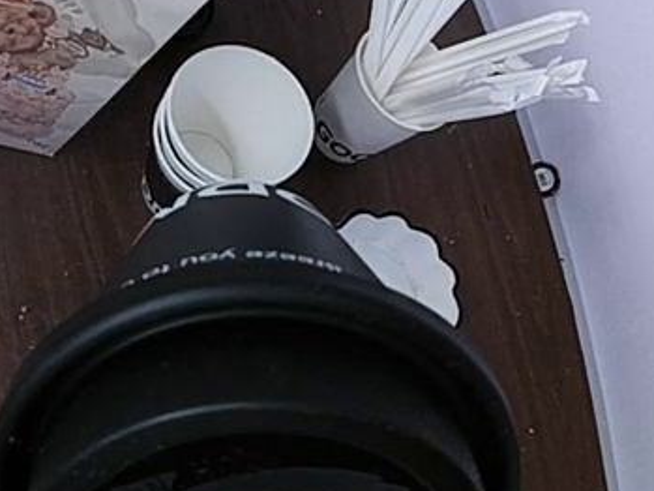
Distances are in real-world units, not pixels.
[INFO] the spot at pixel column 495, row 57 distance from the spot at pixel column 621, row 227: 275 mm.
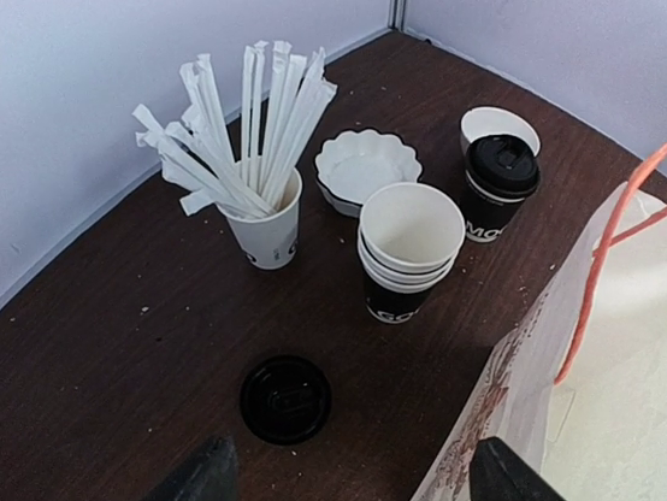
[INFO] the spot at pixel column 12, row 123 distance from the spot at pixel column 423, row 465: 590 mm.
